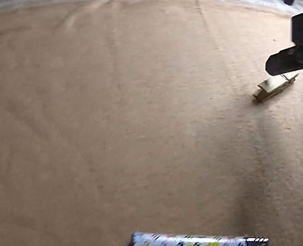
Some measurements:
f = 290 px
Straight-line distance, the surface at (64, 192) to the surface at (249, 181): 122 mm.
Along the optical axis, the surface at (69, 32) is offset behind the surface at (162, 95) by 38 mm.
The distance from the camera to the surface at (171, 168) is 182 mm.
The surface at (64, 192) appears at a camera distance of 165 mm.
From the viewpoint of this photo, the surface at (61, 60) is 232 mm away.
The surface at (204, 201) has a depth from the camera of 171 mm.
